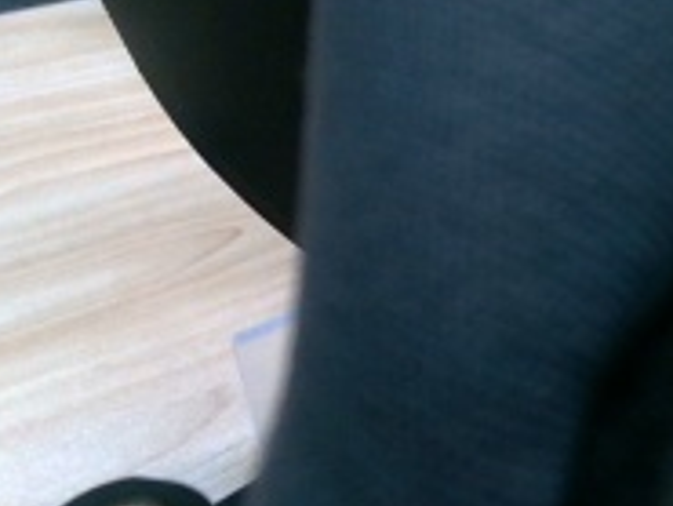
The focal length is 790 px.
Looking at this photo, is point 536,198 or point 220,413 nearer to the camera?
point 536,198

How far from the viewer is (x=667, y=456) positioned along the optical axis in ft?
0.199

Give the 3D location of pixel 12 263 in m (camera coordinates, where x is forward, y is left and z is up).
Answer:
(0.281, 0.107, -0.003)

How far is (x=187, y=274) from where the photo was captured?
0.900 ft

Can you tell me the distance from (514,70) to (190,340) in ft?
0.710

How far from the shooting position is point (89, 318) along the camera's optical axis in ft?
0.867

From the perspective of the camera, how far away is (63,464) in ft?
0.761

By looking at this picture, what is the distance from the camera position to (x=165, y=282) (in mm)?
273

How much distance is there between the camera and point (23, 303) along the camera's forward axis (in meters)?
0.270

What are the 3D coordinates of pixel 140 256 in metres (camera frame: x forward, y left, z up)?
(0.281, 0.066, -0.001)

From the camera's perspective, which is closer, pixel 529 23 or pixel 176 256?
pixel 529 23

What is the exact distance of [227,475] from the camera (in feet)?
0.745

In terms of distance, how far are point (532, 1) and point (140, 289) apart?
235 millimetres

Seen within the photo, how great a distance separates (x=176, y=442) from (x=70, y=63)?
0.634 feet

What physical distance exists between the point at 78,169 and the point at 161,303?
0.249ft

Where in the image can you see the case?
(612, 140)

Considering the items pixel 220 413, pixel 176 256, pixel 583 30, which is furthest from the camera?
pixel 176 256

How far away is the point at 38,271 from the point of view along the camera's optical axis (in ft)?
0.911
